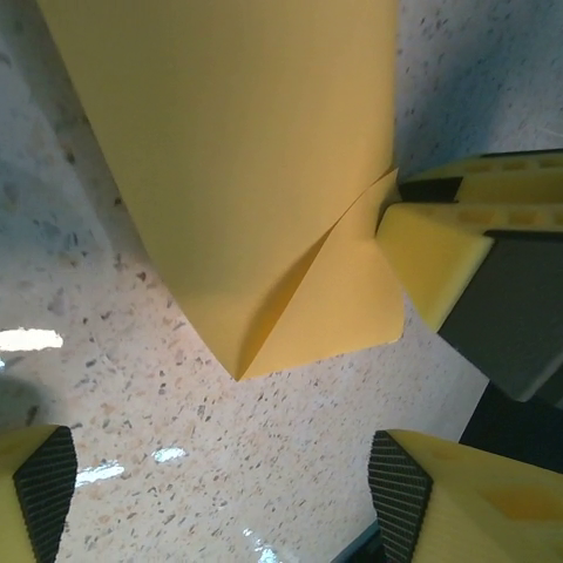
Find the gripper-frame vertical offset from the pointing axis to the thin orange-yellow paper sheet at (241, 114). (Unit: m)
up 0.06 m
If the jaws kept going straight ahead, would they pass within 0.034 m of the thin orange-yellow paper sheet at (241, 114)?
nope
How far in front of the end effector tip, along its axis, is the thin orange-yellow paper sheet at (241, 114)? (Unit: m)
about 0.03 m
